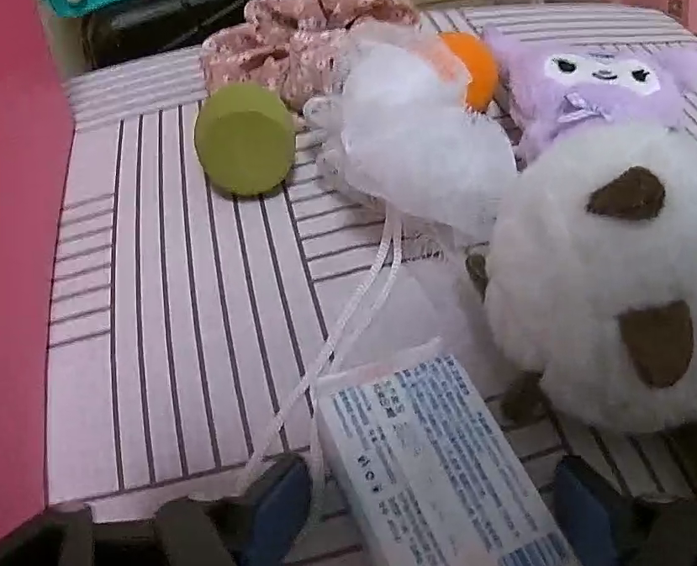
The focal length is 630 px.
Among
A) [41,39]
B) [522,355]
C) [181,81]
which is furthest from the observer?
[181,81]

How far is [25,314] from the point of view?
18.8cm

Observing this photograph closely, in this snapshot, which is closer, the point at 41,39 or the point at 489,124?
the point at 489,124

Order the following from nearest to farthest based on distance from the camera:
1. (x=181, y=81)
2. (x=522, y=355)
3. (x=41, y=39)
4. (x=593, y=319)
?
(x=593, y=319), (x=522, y=355), (x=41, y=39), (x=181, y=81)

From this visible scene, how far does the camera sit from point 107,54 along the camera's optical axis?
2.392 ft

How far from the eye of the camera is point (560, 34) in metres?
0.333

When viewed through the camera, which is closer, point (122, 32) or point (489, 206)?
point (489, 206)

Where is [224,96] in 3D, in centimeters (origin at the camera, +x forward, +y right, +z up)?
(23.2, -4.9, 7.2)

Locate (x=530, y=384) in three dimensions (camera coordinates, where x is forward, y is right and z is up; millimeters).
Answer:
(171, 51, -29)

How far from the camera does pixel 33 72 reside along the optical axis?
0.230 meters

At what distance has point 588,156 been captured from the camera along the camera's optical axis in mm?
145

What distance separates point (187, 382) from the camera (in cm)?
18.9

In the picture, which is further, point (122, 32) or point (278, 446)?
point (122, 32)

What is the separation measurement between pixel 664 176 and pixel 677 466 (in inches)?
3.28

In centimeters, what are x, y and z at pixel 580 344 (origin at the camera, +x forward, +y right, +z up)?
(13.6, 5.3, -1.4)

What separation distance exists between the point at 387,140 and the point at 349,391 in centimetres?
7.6

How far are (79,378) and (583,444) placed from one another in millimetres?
159

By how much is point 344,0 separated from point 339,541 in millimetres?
221

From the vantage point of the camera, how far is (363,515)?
0.137 metres

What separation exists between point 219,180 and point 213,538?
0.539 feet

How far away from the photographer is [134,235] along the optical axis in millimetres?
236

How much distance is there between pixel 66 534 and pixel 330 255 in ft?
0.485

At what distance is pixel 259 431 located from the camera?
17.6 cm
